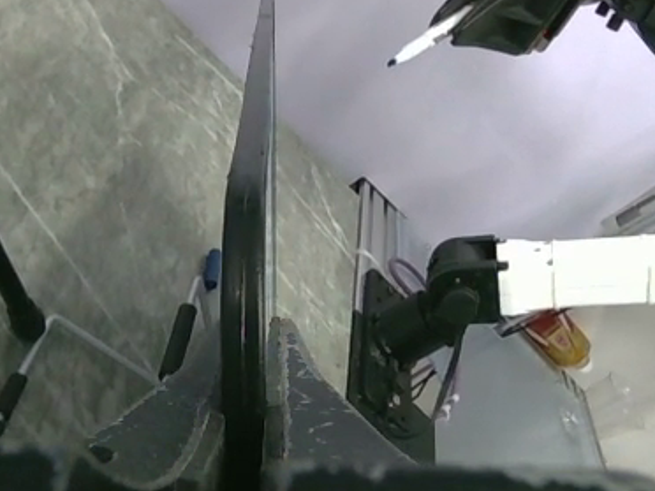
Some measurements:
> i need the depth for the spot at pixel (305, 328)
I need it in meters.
0.637 m
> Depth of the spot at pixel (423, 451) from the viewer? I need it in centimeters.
66.5 cm
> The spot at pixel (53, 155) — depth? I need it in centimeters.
50.1 cm
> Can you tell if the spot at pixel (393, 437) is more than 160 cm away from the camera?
No
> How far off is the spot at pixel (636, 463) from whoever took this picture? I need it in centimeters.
115.9 cm
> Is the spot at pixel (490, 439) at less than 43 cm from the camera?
No
